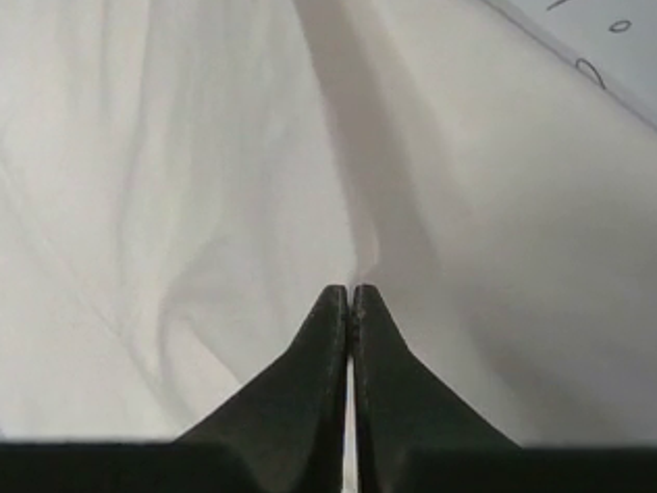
Input: Is the spot at pixel (96, 236) nearer the camera than the spot at pixel (468, 209), or is it the reverse?
Output: spot at pixel (468, 209)
Input: Could you estimate how far the spot at pixel (452, 404) is from the camera? (in cm) Just the number.
Output: 9.2
Input: Which is nearer in depth, the spot at pixel (42, 38) or the spot at pixel (441, 333)?
Output: spot at pixel (441, 333)
Input: Please determine how far apart the spot at pixel (452, 404) and the spot at pixel (441, 333) are. (in cm) Just the number.
Output: 8.9
Input: Work out which of the spot at pixel (88, 306) and the spot at pixel (450, 427) is closer to the camera.
Output: spot at pixel (450, 427)
Input: Estimate how far the spot at pixel (42, 38) lies from the spot at pixel (96, 236) in the physical scene. (in cm) Just the number.
Output: 7.9
Input: Not the pixel distance, the real one: how far is the spot at pixel (468, 209) from the spot at pixel (450, 427)? (in cm) Just the number.
Output: 9.7
